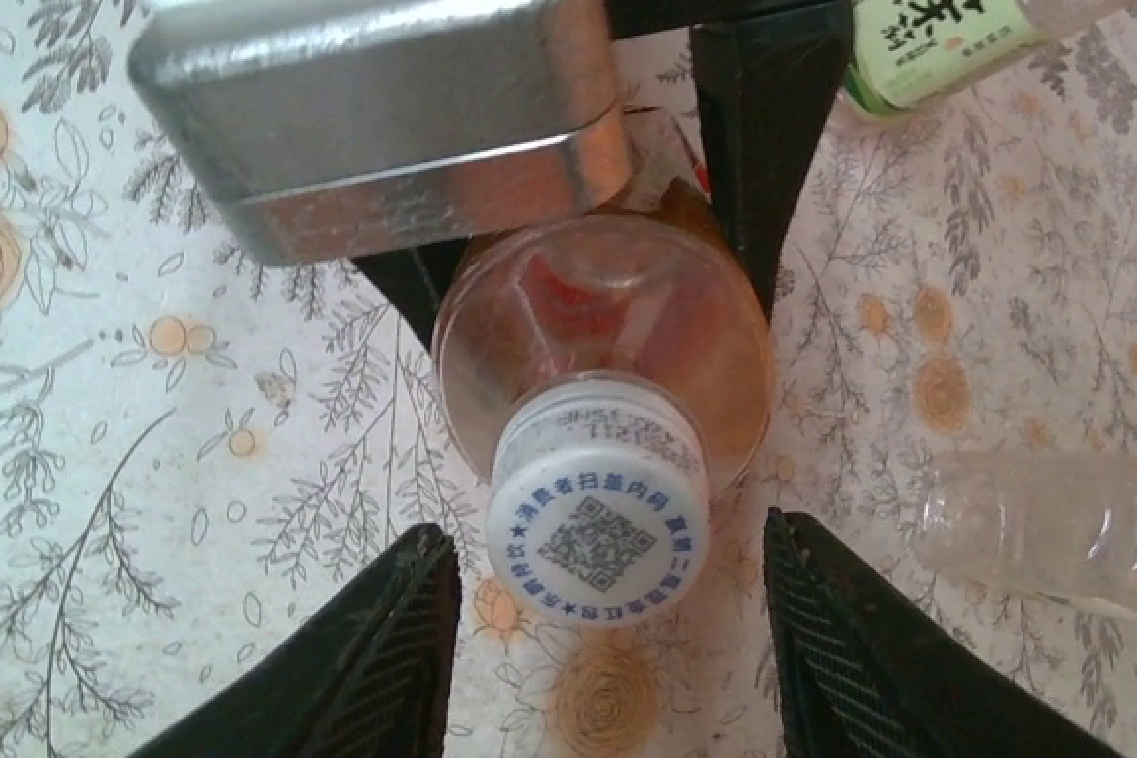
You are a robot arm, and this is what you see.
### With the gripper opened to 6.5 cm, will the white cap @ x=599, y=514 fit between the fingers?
yep

